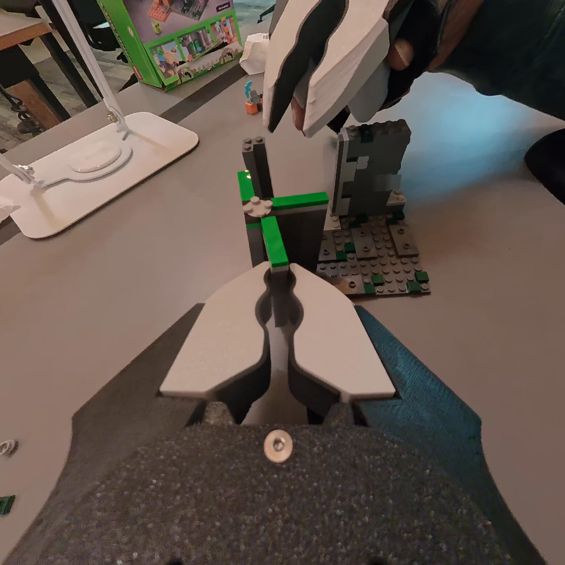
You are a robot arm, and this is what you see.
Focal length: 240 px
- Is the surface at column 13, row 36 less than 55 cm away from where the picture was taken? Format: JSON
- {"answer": false}
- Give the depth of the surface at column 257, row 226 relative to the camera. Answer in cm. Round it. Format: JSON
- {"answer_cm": 13}
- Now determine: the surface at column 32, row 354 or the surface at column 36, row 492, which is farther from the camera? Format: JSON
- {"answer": "surface at column 32, row 354"}
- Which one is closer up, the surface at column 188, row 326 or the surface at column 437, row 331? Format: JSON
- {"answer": "surface at column 188, row 326"}
